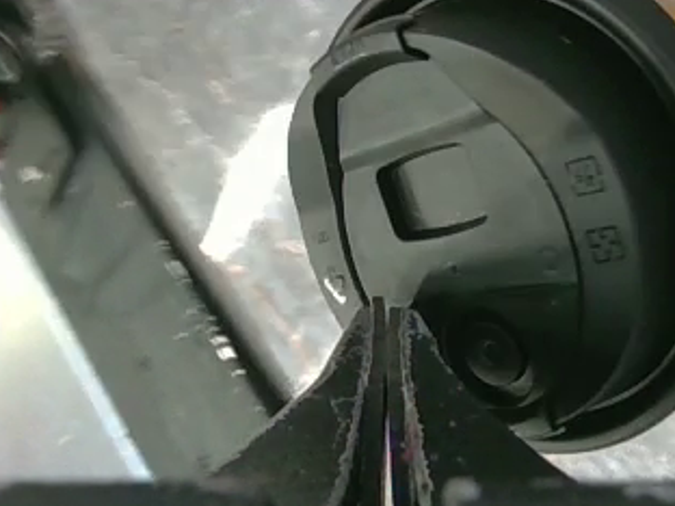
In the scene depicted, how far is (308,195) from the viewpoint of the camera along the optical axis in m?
0.159

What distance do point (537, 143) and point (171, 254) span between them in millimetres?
302

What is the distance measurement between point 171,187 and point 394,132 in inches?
10.33

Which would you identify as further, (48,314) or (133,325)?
(48,314)

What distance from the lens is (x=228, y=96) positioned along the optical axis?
1.125 ft

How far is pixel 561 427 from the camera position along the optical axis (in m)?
0.138

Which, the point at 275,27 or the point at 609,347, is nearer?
the point at 609,347

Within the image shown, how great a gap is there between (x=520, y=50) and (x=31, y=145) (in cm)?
38.8

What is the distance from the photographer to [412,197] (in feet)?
0.471

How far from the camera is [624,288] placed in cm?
11.8

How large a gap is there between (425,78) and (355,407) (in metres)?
0.055

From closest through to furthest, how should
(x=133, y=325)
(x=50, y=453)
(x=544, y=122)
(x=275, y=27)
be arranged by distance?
(x=544, y=122)
(x=275, y=27)
(x=133, y=325)
(x=50, y=453)

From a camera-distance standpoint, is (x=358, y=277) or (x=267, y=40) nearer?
(x=358, y=277)

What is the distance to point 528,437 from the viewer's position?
0.466ft

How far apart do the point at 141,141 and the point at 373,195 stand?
0.272 metres

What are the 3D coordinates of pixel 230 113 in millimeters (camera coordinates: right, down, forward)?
(-43, -57, 344)

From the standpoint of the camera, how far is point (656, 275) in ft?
0.385

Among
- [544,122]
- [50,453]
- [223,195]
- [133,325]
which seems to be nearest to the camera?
[544,122]

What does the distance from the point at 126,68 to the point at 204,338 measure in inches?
5.08

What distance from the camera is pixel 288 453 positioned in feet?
0.283

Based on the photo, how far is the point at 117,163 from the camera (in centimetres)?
41.8

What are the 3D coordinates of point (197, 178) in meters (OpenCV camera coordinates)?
(-0.060, -0.033, 0.371)

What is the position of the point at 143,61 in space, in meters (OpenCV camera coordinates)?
(-0.086, -0.086, 0.381)
